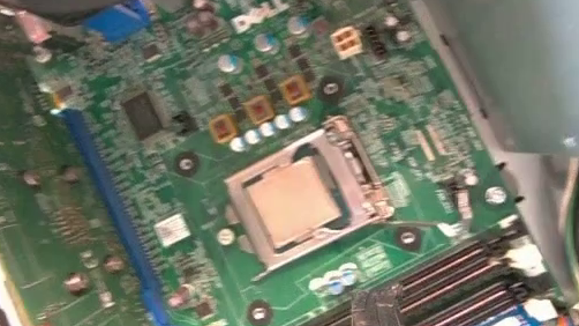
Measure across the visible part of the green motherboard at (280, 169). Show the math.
True size ≈ 18.0 cm
Endpoints: (13, 284), (458, 93)
Apparent size = sqrt((458 - 13)^2 + (284 - 93)^2) = 484 px
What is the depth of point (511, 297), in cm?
19.2
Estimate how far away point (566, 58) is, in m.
0.12
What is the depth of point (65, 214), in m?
0.17
